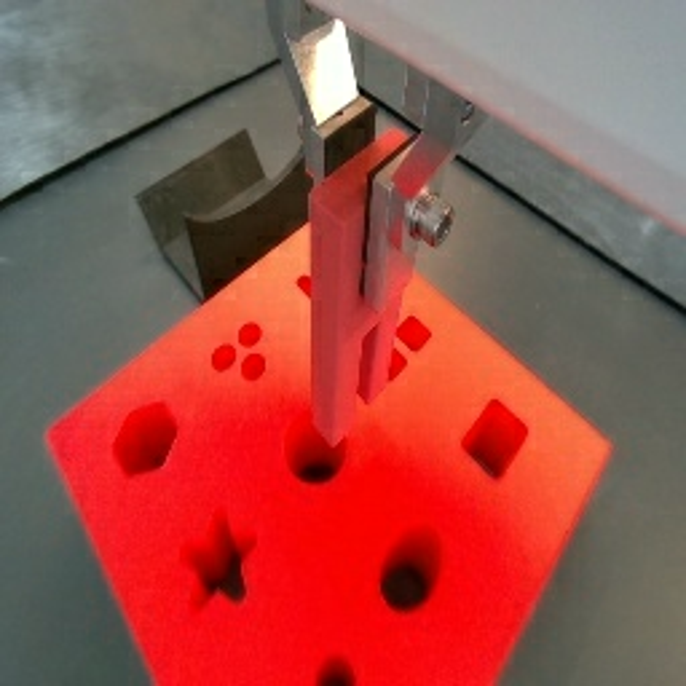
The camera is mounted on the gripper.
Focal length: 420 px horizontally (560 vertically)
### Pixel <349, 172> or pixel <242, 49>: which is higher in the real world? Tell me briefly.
The one that's higher is pixel <349, 172>.

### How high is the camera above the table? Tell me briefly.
The camera is 258 mm above the table.

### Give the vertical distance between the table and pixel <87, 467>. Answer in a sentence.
Relative to the table, the height of pixel <87, 467> is 51 mm.

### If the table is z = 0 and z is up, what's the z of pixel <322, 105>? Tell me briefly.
Measured up from the table, pixel <322, 105> is at 198 mm.

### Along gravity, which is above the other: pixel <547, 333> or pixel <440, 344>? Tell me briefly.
The one that's higher is pixel <440, 344>.

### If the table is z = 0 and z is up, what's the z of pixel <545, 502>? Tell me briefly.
Measured up from the table, pixel <545, 502> is at 50 mm.

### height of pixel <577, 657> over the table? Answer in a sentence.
Relative to the table, the height of pixel <577, 657> is 0 mm.

